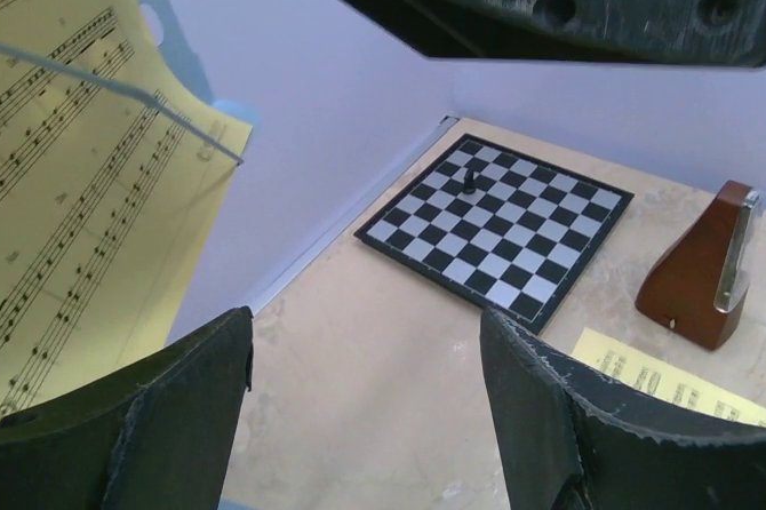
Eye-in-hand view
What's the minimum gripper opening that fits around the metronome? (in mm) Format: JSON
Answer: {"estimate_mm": 97}
